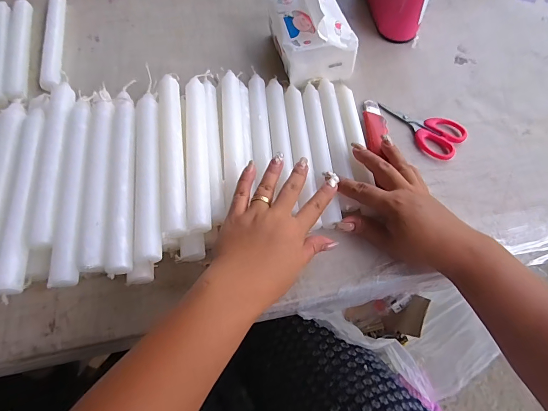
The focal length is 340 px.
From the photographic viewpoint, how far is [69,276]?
0.301m

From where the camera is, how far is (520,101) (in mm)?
457

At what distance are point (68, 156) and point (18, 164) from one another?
45mm

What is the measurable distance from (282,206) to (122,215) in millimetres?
146

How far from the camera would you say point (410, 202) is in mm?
326

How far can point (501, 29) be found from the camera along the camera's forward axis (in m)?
0.521

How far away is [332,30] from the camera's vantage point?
421 millimetres

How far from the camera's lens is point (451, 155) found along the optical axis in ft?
1.349

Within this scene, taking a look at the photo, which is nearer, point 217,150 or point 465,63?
point 217,150

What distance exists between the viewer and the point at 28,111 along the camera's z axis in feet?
1.258

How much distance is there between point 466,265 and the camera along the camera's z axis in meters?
0.301

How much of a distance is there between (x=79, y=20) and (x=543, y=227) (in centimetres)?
67.5

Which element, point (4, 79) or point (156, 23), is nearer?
point (4, 79)

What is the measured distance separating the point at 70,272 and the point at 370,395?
0.349 meters

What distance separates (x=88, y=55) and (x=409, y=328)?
2.189ft

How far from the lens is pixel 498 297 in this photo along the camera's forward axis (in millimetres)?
297

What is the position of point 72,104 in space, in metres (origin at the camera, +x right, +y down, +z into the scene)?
(-0.221, -0.112, 0.390)

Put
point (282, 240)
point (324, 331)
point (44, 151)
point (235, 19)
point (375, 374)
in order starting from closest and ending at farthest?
point (282, 240)
point (44, 151)
point (375, 374)
point (324, 331)
point (235, 19)

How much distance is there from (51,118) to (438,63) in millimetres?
506

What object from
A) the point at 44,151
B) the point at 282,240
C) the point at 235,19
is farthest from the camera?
the point at 235,19

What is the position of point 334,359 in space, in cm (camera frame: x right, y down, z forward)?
(8.0, 20.0, 44.8)

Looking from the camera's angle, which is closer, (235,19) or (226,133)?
(226,133)

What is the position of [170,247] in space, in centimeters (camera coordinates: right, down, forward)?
(-9.9, 4.1, 33.9)
